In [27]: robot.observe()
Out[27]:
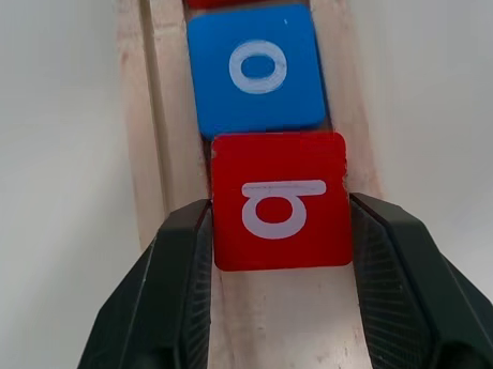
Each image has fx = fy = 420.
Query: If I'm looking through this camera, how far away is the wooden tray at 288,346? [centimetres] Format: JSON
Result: {"answer_cm": 10.6}
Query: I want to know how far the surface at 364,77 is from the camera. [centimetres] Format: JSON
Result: {"answer_cm": 11.1}
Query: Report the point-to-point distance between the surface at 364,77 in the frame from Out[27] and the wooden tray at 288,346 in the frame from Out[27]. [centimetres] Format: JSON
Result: {"answer_cm": 7.3}
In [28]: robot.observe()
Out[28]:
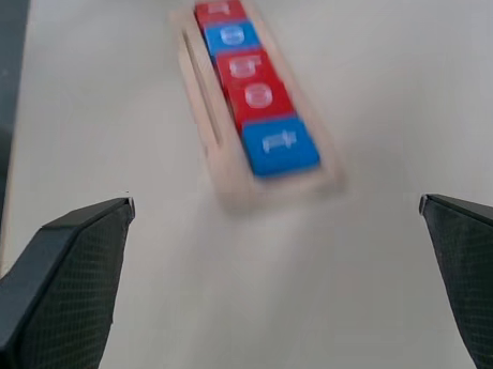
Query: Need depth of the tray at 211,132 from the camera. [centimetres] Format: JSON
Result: {"answer_cm": 23.0}
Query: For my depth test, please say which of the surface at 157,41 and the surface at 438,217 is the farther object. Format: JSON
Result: {"answer": "surface at 157,41"}
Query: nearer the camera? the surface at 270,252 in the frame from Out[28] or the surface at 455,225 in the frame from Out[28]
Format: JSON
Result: {"answer": "surface at 455,225 in the frame from Out[28]"}
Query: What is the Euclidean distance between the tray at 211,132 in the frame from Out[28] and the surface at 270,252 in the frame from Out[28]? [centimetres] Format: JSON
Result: {"answer_cm": 8.0}
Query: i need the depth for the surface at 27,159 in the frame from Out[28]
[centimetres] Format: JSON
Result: {"answer_cm": 23.1}
